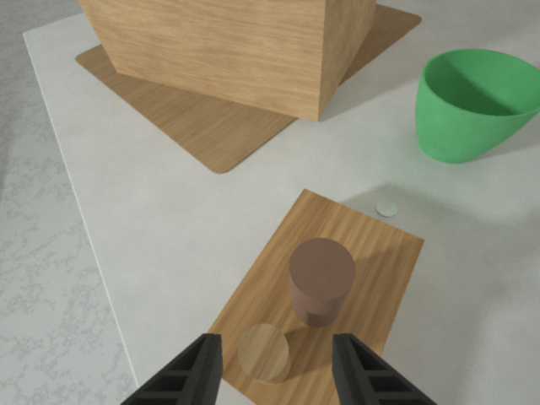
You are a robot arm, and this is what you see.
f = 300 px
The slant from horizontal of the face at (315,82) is 90 degrees.
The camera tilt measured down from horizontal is 56 degrees.
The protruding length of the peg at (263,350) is 4.2 cm.
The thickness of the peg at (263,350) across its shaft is 2.3 cm.
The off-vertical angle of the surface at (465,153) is 19 degrees.
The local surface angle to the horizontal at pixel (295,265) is 0 degrees.
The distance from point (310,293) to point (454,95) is 28.7 cm.
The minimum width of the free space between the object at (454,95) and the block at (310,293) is 10.6 cm.
